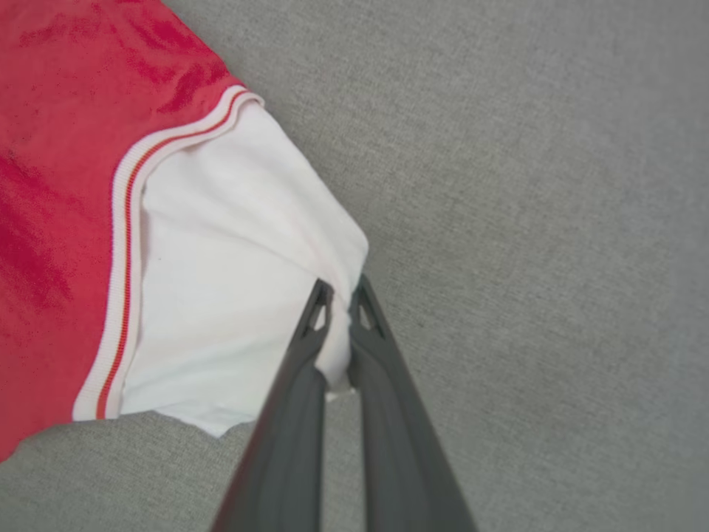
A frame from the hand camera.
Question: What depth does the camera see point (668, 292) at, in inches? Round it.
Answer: about 7 inches

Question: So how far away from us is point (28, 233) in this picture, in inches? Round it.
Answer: about 6 inches

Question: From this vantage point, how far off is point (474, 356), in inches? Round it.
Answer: about 7 inches

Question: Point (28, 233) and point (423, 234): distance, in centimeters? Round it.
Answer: about 19 centimeters

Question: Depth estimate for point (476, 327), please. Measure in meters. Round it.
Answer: about 0.17 meters

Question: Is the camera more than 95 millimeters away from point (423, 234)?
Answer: yes

